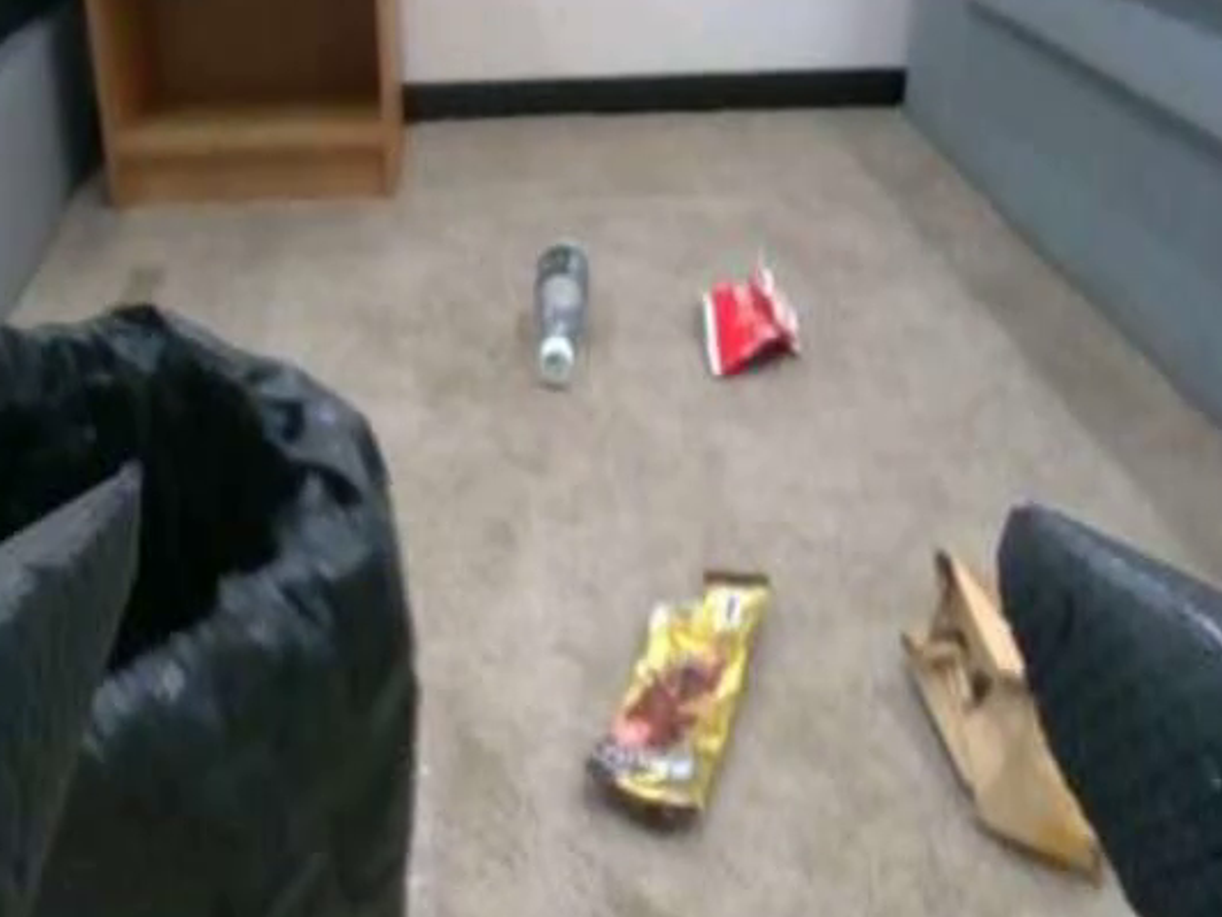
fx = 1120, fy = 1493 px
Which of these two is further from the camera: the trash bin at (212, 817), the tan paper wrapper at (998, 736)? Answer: tan paper wrapper
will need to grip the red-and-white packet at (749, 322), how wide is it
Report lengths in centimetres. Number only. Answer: 8.7
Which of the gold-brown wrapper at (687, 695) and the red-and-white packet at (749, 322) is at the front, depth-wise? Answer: gold-brown wrapper
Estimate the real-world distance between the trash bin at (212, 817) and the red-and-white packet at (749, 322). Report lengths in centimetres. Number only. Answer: 91.5
